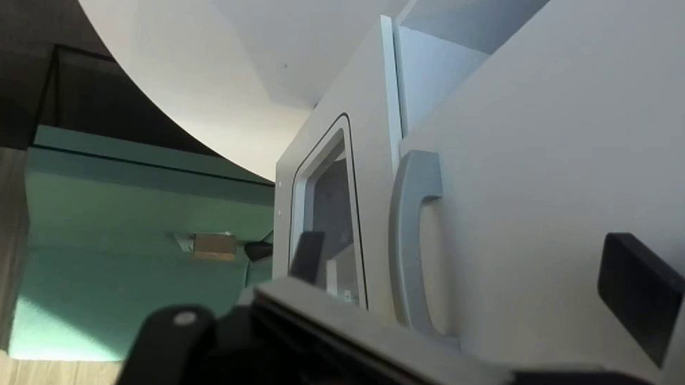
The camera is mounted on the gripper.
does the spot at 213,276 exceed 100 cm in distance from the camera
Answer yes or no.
yes

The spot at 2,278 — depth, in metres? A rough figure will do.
1.86 m

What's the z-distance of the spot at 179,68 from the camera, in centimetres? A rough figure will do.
54 cm

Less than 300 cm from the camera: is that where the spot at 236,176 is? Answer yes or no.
yes

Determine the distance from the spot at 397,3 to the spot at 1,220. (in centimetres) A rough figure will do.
194 cm

